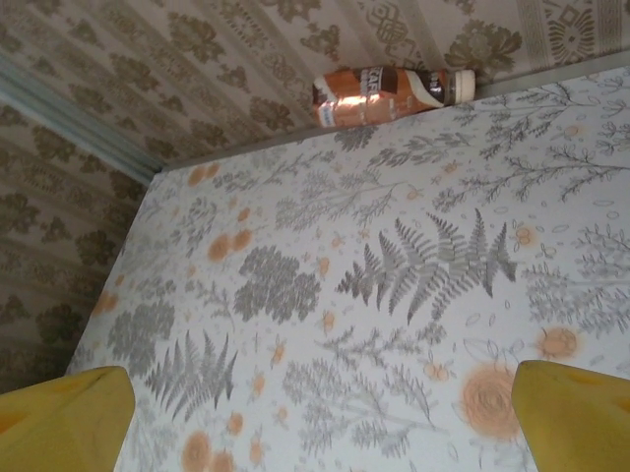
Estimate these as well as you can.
- Is the white cap at [465, 78] to the left or right of the gripper in the image?
(A) right (B) left
- A
- The brownish bottle fixed: must the gripper move left to align with it?
(A) Yes (B) No
- B
- Quick check: if the gripper pushes 0.2 m straight ahead, do the fingertips stop short of the brownish bottle?
(A) Yes (B) No
- A
